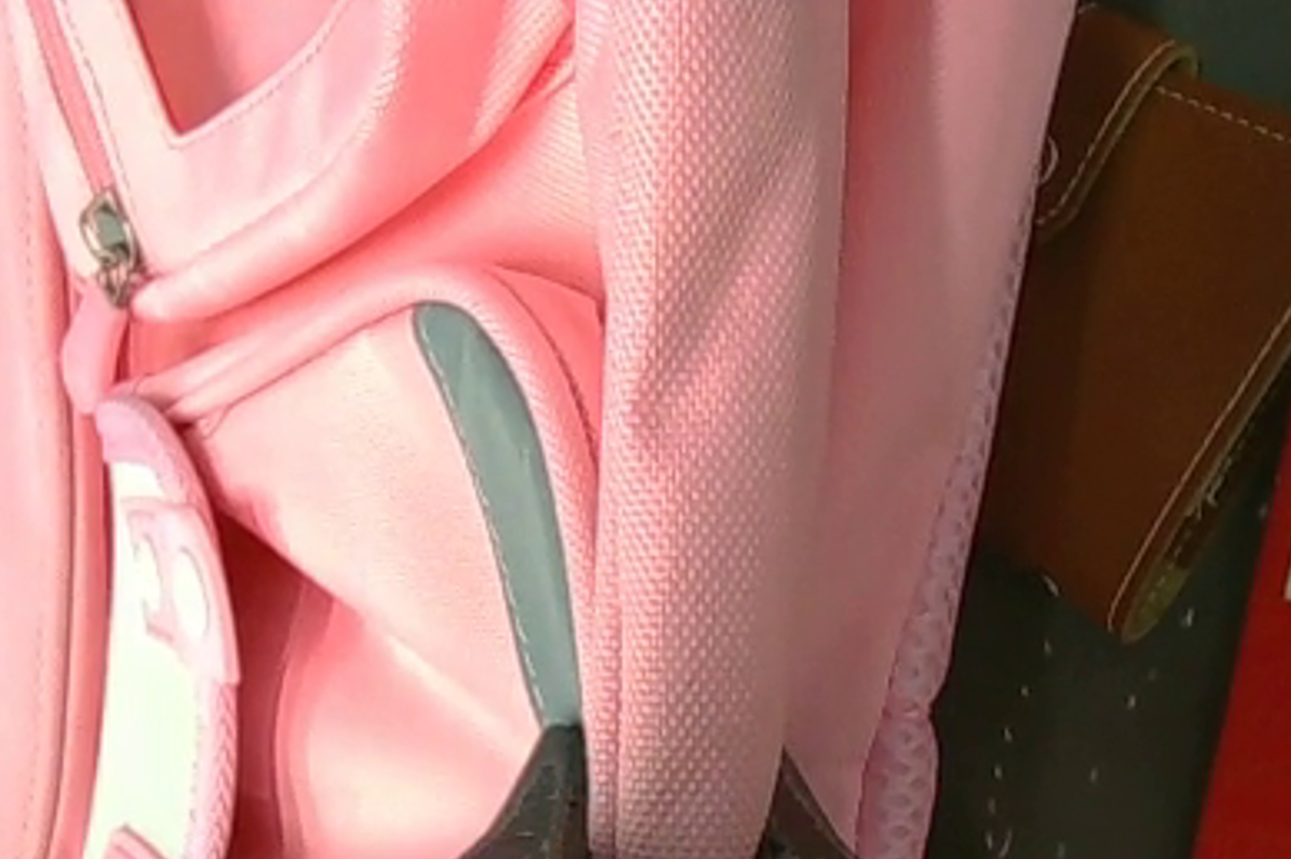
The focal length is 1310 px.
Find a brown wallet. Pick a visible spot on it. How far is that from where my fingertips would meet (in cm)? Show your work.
Where the fingertips would meet: at (682, 757), depth: about 14.9 cm
Brown wallet: at (1182, 337), depth: about 19.9 cm
Forward = object depth - fingertip depth = 19.9 - 14.9 = 5.0 cm
Right of the fingertips: about 7.5 cm
Down from the fingertips: about -5.7 cm
Distance = sqrt(forward^2 + right^2 + down^2) = sqrt(5.0^2 + 7.5^2 + (-5.7)^2) = 10.7 cm
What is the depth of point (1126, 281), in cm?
20.5
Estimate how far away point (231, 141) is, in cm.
18.9
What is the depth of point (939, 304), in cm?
13.4
